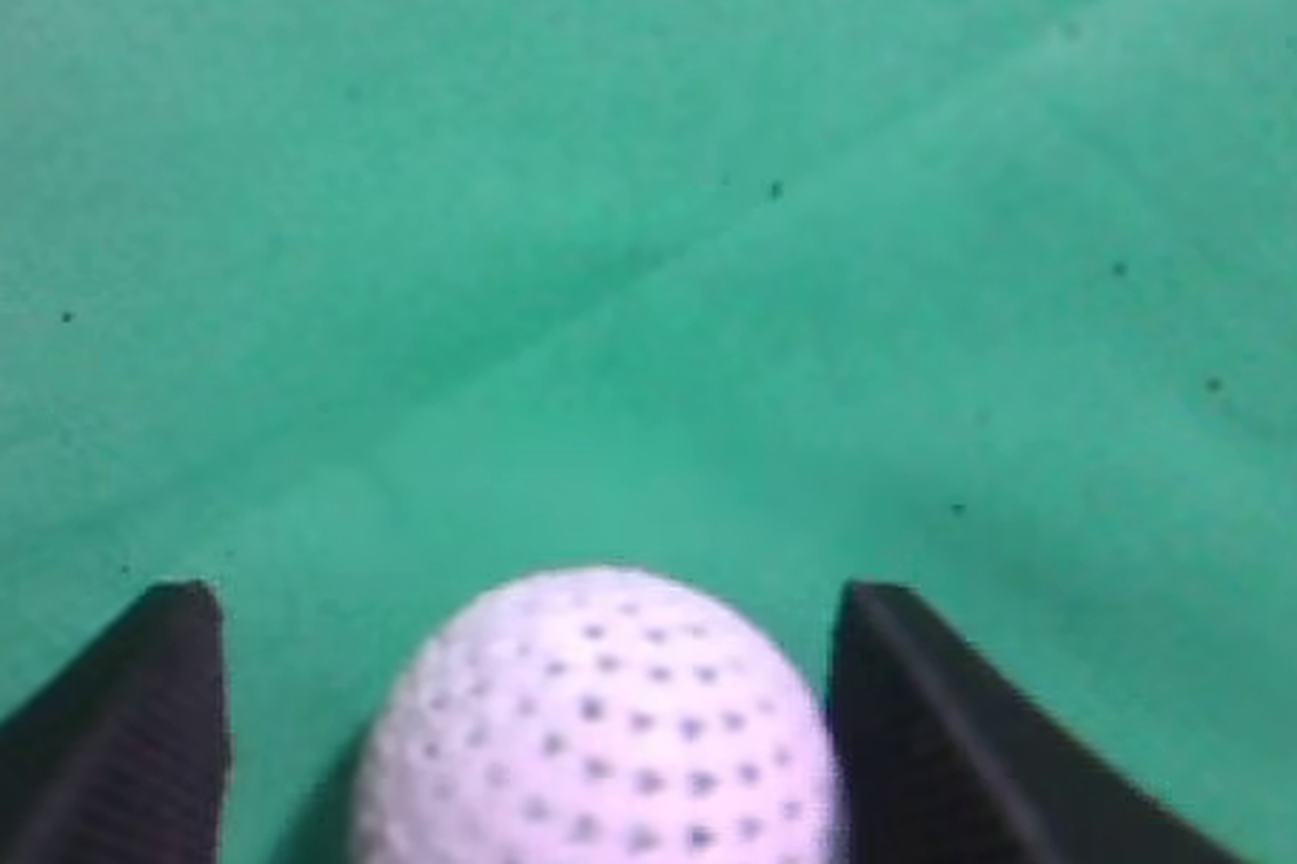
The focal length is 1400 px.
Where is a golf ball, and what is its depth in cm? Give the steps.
Pixel: (600, 814)
Edges: (354, 809), (839, 809)
Apparent span = 839 - 354 = 485 px
Physical span ~ 3.6 cm
Depth = focal length * physical span / apparent span = 1400 * 3.6 / 485 = 10.4 cm
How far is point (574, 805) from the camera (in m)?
0.097
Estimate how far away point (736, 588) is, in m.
0.140
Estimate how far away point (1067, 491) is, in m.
0.145
